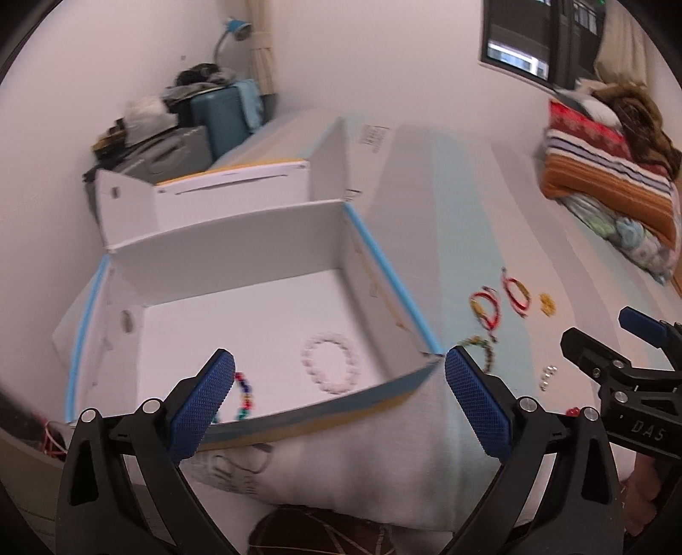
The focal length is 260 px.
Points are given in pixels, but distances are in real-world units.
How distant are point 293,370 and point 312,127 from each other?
1000 mm

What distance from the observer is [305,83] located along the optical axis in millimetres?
1009

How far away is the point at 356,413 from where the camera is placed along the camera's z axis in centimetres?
22.4

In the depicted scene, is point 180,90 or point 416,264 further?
point 180,90

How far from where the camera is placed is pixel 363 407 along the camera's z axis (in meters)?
0.21

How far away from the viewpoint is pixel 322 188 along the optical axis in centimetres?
44.8

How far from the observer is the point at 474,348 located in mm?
310

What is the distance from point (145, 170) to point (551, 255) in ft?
3.63

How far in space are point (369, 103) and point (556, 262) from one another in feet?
3.43

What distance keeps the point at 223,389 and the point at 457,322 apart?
0.33m

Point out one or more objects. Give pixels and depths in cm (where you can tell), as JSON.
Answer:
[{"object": "blue lamp", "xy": [234, 28]}, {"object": "multicoloured bead bracelet", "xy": [245, 397]}, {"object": "white bead bracelet", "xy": [329, 363]}, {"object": "open white cardboard box", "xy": [239, 238], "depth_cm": 31.6}]

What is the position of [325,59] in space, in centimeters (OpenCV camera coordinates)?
(-6.2, -103.2, 90.5)

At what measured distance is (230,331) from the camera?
321mm

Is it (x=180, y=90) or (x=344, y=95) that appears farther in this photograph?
(x=344, y=95)

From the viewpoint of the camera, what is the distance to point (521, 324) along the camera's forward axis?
0.34 meters

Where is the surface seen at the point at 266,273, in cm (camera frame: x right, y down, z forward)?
(-10.5, -1.0, 37.1)

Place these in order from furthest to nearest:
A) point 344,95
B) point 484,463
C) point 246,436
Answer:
point 344,95, point 484,463, point 246,436

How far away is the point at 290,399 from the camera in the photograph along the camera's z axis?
26.6 centimetres
